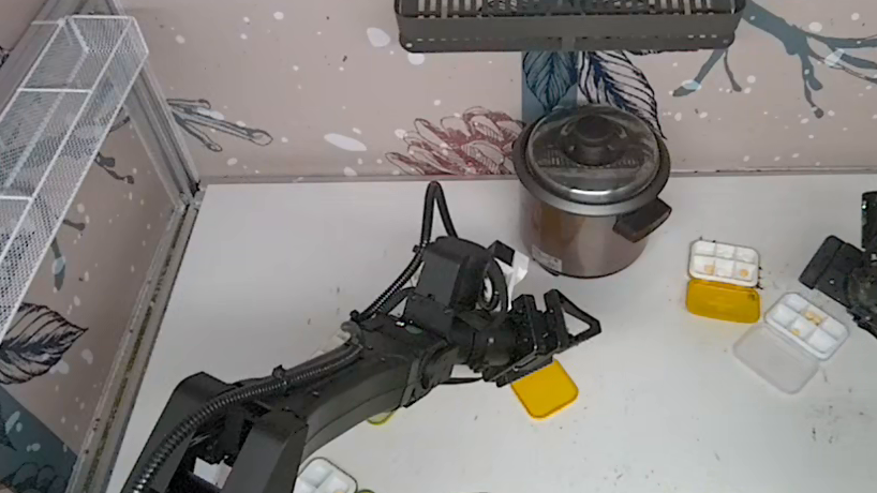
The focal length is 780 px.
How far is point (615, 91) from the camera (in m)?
1.177
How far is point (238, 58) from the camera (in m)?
1.105
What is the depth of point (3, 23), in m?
0.873
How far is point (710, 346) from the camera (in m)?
1.054
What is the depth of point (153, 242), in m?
1.212
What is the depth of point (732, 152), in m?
1.259
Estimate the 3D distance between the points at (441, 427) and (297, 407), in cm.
45.6
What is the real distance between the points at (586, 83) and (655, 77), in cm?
10.2
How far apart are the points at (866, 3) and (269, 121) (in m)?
0.884
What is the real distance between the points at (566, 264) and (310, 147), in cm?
46.9
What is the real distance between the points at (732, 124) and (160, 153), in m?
0.890
